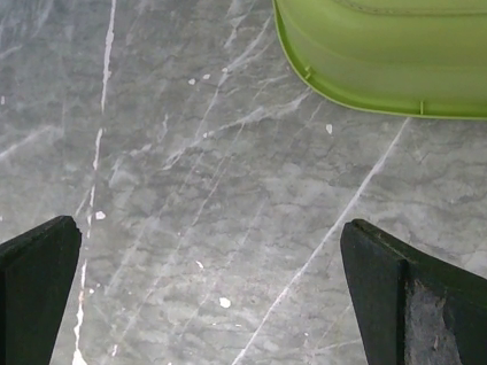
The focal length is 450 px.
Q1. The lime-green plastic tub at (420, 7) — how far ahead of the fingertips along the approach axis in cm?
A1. 6.8 cm

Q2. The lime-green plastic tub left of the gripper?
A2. nope

